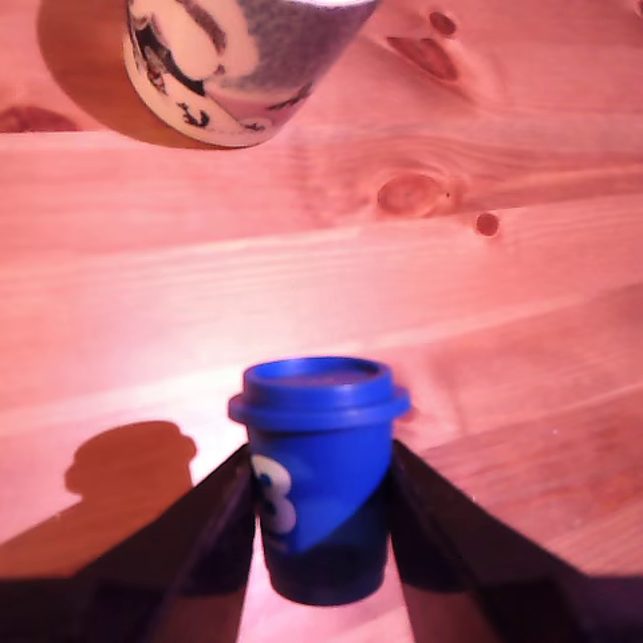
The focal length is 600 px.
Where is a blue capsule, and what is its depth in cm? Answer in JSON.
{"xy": [316, 470], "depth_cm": 10.6}
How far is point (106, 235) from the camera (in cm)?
20.7
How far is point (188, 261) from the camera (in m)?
0.22
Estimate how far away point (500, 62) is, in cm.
31.2
